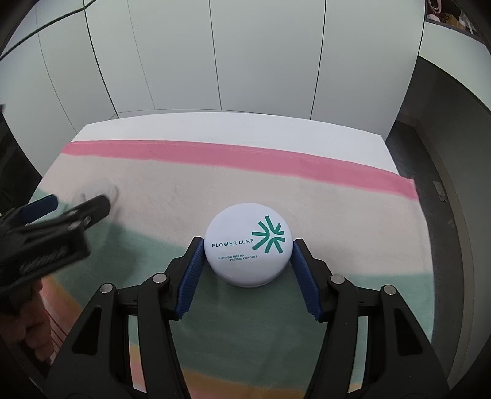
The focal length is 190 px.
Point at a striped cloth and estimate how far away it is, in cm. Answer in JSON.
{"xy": [338, 209], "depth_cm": 12.4}
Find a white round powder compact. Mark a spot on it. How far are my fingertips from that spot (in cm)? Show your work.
Where the fingertips would meet: pixel (247, 245), depth ~ 12.9 cm
White round powder compact: pixel (249, 245), depth ~ 10.4 cm
Forward = object depth - fingertip depth = 10.4 - 12.9 = -2.5 cm
Right of the fingertips ~ 0.0 cm
Down from the fingertips ~ -0.7 cm
Total distance = sqrt(forward**2 + right**2 + down**2) = sqrt((-2.5)**2 + 0.0**2 + (-0.7)**2) = 2.6 cm
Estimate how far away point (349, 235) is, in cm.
11.2
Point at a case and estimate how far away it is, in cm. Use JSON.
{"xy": [103, 189], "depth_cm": 14.2}
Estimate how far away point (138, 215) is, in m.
0.126
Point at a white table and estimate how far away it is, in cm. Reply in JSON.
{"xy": [233, 126], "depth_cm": 18.5}
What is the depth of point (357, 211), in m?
0.122
